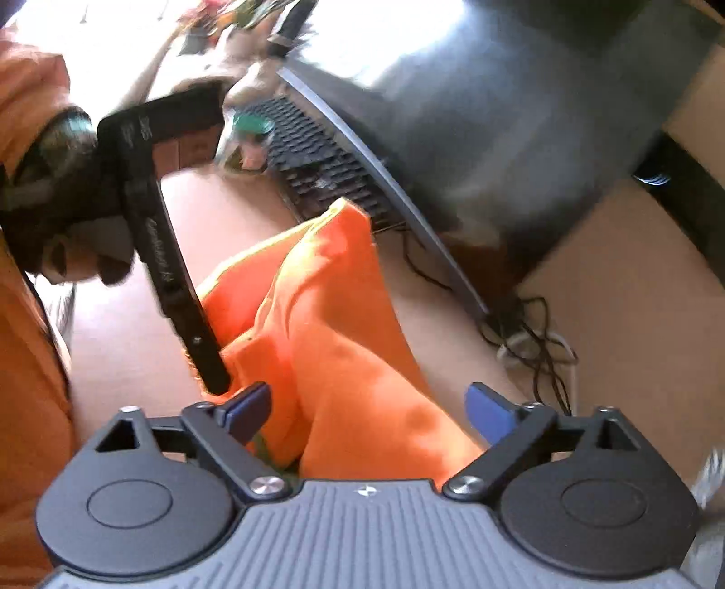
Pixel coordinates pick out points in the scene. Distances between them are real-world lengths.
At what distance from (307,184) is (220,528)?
1.366 feet

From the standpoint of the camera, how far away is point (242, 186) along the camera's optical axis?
405 millimetres

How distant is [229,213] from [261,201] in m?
0.05

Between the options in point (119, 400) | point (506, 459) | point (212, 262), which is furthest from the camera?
point (212, 262)

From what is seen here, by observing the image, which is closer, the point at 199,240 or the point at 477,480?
the point at 477,480

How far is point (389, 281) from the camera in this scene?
41.0 cm

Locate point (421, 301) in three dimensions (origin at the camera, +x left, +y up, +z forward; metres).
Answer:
(-0.062, 0.006, 0.413)

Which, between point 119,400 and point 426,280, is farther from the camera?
point 426,280

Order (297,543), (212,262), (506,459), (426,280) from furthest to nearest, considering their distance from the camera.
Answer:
1. (426,280)
2. (212,262)
3. (506,459)
4. (297,543)

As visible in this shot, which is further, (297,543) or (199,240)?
(199,240)

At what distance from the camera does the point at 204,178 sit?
0.38 meters

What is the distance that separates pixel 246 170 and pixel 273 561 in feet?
1.48

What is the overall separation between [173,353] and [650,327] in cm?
51.9

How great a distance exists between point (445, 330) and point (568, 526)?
1.185 ft

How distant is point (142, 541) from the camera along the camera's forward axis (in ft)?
0.12

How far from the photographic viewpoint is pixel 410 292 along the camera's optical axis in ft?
1.36

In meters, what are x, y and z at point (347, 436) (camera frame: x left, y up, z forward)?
(0.015, -0.086, 0.213)

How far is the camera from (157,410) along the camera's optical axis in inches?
8.05

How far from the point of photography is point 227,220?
0.36m

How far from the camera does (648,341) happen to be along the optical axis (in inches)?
12.73

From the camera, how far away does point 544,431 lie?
0.07m

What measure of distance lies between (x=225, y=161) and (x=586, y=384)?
22.57 inches

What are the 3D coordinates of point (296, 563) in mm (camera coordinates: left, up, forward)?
(11, -38, 38)
